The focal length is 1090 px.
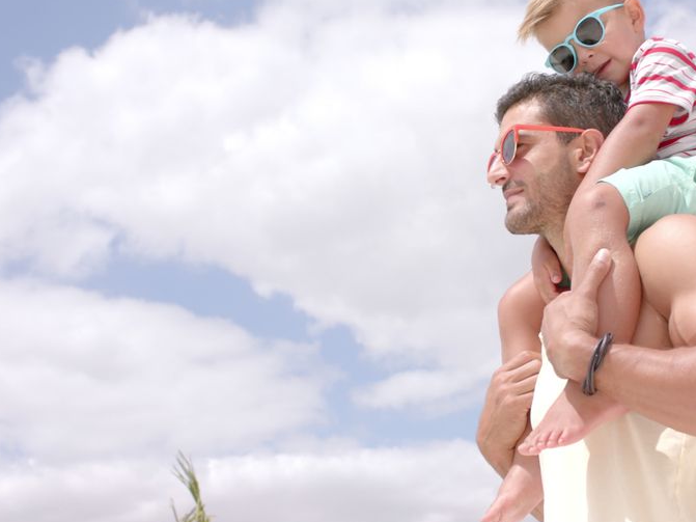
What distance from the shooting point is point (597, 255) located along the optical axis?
9.09 feet

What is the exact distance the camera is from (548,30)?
3921mm

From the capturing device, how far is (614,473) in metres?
2.80

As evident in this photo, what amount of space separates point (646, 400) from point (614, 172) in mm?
790

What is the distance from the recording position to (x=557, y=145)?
11.1 feet

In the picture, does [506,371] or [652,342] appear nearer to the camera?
[652,342]

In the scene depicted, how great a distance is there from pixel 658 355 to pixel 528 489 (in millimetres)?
922

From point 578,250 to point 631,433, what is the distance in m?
0.50

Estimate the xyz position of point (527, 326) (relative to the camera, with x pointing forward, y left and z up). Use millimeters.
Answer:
(3578, -597, -217)

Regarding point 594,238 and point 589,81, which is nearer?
point 594,238

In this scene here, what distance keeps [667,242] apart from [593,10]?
137 centimetres

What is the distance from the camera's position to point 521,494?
3.27 metres

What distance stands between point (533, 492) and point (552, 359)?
761 millimetres

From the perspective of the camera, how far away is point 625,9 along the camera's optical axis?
3.80 m

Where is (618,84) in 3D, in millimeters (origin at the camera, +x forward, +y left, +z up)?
(3752, -946, 616)

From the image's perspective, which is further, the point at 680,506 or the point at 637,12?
the point at 637,12

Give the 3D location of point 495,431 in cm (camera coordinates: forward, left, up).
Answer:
(333, -46, -53)

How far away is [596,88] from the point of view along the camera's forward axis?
3585 mm

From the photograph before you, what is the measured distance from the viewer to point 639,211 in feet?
9.51

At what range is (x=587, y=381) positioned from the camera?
8.49 feet

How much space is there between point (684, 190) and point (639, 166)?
0.49ft
